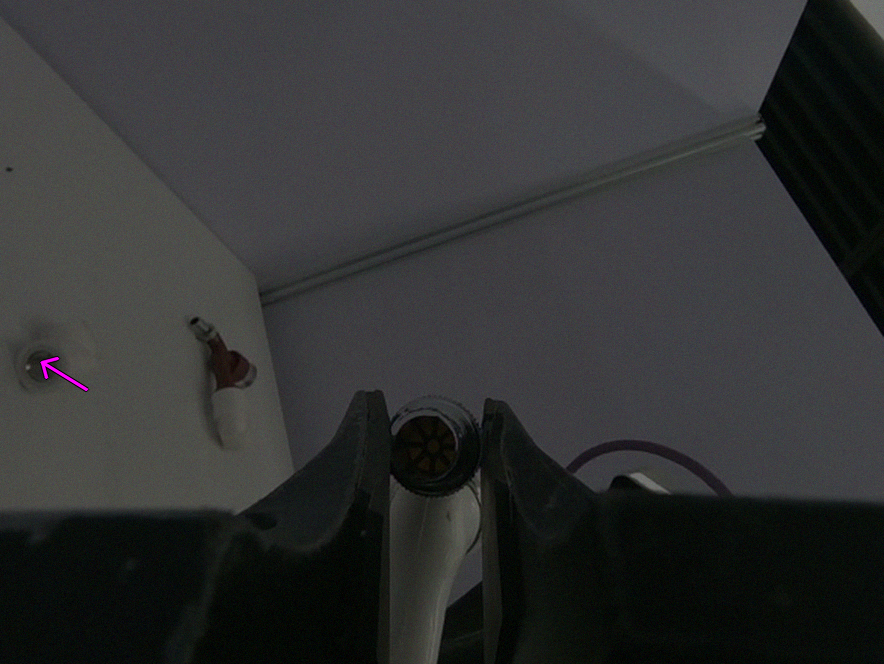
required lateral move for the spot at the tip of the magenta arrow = left
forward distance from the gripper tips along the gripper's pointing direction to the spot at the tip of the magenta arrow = 172 mm
